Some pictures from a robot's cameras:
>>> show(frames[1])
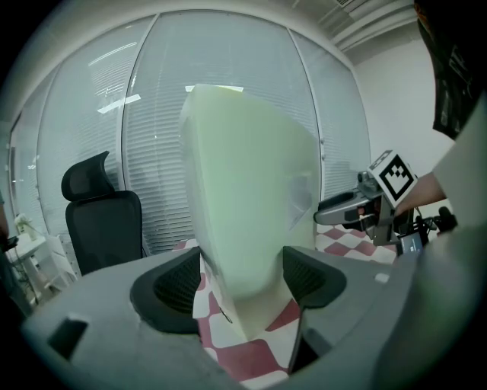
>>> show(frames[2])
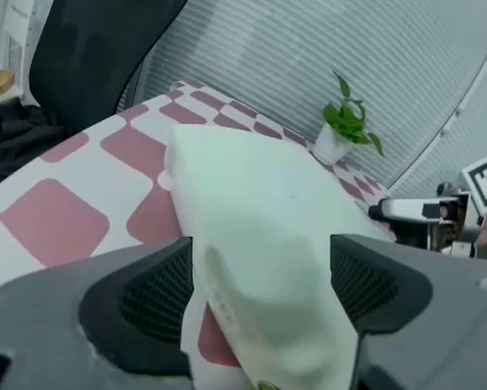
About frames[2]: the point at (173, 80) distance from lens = 53.5 centimetres
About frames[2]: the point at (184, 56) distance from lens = 47.9 centimetres
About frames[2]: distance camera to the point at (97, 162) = 17.7 centimetres
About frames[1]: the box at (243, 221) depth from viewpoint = 6.5 centimetres
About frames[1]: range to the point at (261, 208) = 7.2 centimetres
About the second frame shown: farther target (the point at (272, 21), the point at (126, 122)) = the point at (272, 21)
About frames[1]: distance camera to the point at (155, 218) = 45.4 centimetres
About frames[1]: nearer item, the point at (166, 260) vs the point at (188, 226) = the point at (166, 260)
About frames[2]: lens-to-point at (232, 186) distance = 16.9 centimetres
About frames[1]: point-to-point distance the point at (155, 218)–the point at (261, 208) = 58.2 centimetres
